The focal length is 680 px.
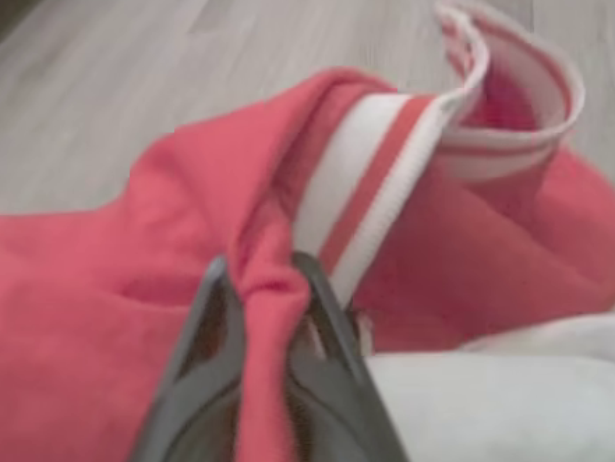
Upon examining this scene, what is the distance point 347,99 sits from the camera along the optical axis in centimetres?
13.2

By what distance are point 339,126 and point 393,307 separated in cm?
3.7

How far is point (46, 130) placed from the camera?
4.621 ft

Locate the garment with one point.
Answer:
(25, 411)

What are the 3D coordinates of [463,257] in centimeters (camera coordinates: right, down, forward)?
(3.0, 0.5, 13.2)

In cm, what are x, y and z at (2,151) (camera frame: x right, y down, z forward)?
(-65.5, -17.1, 142.0)

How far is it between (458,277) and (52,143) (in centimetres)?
134.3

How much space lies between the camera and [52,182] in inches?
48.36

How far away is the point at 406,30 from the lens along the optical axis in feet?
3.815

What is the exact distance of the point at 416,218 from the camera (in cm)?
12.9

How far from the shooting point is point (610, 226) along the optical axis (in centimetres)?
16.4

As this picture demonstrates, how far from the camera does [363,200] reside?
12.0cm

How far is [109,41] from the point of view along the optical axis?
166.4cm

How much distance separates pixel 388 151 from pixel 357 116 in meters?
0.011
